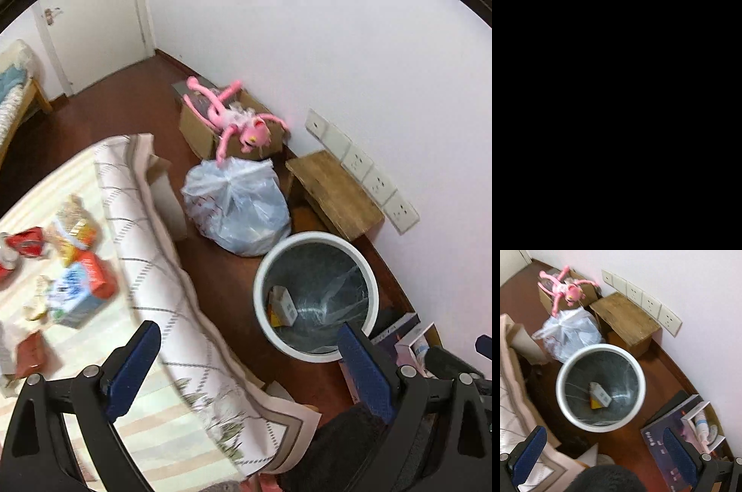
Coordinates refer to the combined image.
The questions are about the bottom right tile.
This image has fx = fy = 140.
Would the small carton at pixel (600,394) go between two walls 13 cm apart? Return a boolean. true
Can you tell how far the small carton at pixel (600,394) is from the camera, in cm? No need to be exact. ~58 cm
